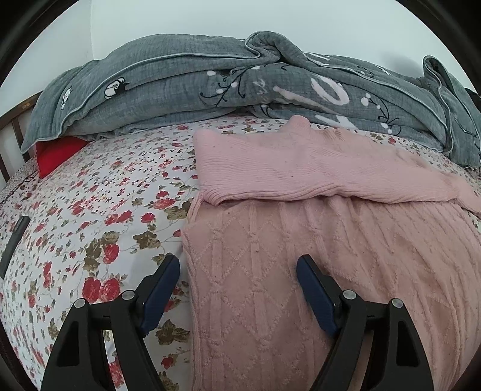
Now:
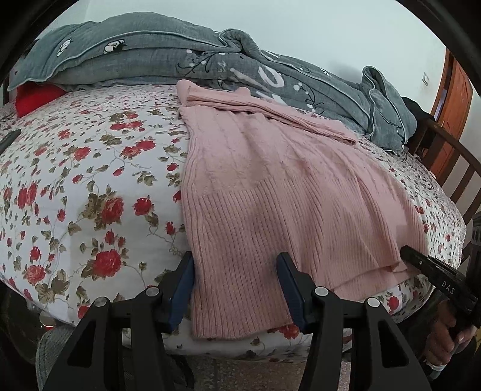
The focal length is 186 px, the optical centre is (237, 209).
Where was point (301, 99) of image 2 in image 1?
[373, 116]
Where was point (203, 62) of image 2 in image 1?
[233, 84]
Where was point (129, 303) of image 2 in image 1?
on the gripper
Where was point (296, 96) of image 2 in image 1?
[367, 114]
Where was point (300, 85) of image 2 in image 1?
[368, 97]
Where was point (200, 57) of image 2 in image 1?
[228, 78]
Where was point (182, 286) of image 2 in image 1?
on the gripper
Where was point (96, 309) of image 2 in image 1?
on the gripper
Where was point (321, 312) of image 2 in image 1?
on the gripper
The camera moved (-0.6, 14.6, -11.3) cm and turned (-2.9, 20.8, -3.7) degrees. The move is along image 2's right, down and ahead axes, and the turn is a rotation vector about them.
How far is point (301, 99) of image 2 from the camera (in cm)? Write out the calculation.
In image 1: (373, 116)
Lens distortion: too large to triangulate
Depth ≈ 51.1 cm
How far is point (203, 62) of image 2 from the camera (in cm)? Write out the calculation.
In image 1: (233, 84)
Lens distortion: too large to triangulate
Depth ≈ 41.3 cm
